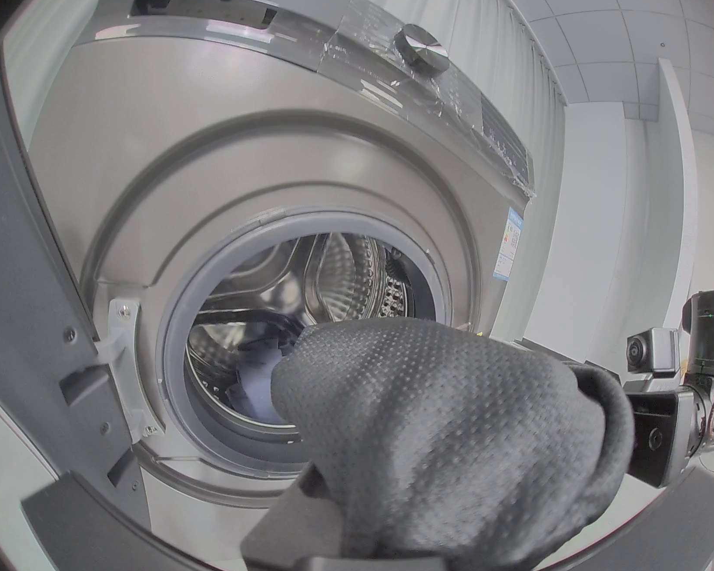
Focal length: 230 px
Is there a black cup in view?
Nope.
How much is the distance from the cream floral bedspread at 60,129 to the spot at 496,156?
Not in view.
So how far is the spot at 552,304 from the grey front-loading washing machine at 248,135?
Approx. 260 cm.
